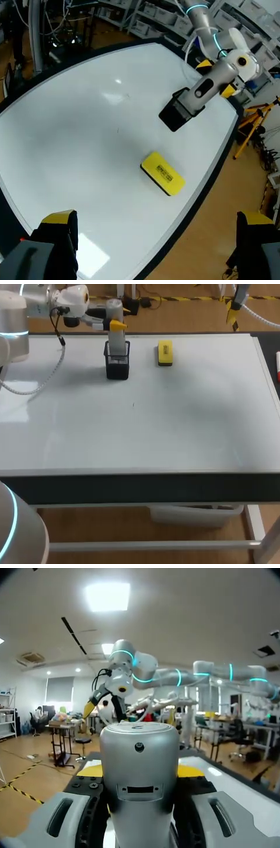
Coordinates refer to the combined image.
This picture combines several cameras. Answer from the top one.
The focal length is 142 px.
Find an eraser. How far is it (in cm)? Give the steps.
Position in the image: (164, 173)
Endpoints: (146, 156), (179, 191)
Size in pixels = √((179 - 146)² + (191 - 156)²) = 48 px
Actual size ≈ 11.2 cm
Distance from the camera = focal length × actual size / size in pixels = 142 × 11.2 / 48 = 33.1 cm
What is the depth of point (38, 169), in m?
0.239
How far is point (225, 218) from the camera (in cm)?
129.9
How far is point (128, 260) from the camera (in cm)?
24.3
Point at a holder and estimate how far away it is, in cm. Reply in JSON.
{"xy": [173, 115], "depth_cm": 37.0}
